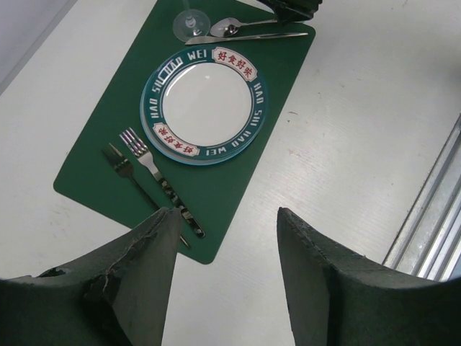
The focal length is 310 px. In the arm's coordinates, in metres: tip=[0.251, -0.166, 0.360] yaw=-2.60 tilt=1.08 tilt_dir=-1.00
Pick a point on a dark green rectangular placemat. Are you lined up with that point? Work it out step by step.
Dark green rectangular placemat: pixel (209, 187)
Going straight down, the gripper lands at: (236, 249)
Offset right in the image ≈ -0.045 m
Offset up in the image ≈ 0.098 m
Image right, in the arm's axes = (cos(yaw), sin(yaw)) = (cos(-2.60), sin(-2.60)) = (-0.857, -0.516)
Image up, in the arm's axes = (-sin(yaw), cos(yaw)) = (0.516, -0.857)
Move = offset right · image right + offset up · image up = -0.045 · (-0.857, -0.516) + 0.098 · (0.516, -0.857) = (0.089, -0.061) m
Target = tip + move = (0.251, -0.166) + (0.089, -0.061) = (0.340, -0.227) m
Length of the move = √(0.089² + (-0.061)²) = 0.108 m
Lined up (within 0.02 m)? 0.108 ≥ 0.02, so no
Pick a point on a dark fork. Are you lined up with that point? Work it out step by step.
Dark fork: pixel (120, 163)
Going straight down, the gripper lands at: (236, 249)
Offset right in the image ≈ -0.193 m
Offset up in the image ≈ 0.141 m
Image right, in the arm's axes = (cos(yaw), sin(yaw)) = (cos(-2.60), sin(-2.60)) = (-0.857, -0.516)
Image up, in the arm's axes = (-sin(yaw), cos(yaw)) = (0.516, -0.857)
Move = offset right · image right + offset up · image up = -0.193 · (-0.857, -0.516) + 0.141 · (0.516, -0.857) = (0.238, -0.021) m
Target = tip + move = (0.251, -0.166) + (0.238, -0.021) = (0.489, -0.187) m
Length of the move = √(0.238² + (-0.021)²) = 0.239 m
Lined up (within 0.02 m)? 0.239 ≥ 0.02, so no
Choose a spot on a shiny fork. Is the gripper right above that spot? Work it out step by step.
Shiny fork: pixel (135, 144)
Going straight down, the gripper lands at: (236, 249)
Offset right in the image ≈ -0.171 m
Offset up in the image ≈ 0.174 m
Image right, in the arm's axes = (cos(yaw), sin(yaw)) = (cos(-2.60), sin(-2.60)) = (-0.857, -0.516)
Image up, in the arm's axes = (-sin(yaw), cos(yaw)) = (0.516, -0.857)
Move = offset right · image right + offset up · image up = -0.171 · (-0.857, -0.516) + 0.174 · (0.516, -0.857) = (0.236, -0.061) m
Target = tip + move = (0.251, -0.166) + (0.236, -0.061) = (0.487, -0.227) m
Length of the move = √(0.236² + (-0.061)²) = 0.244 m
Lined up (within 0.02 m)? 0.244 ≥ 0.02, so no
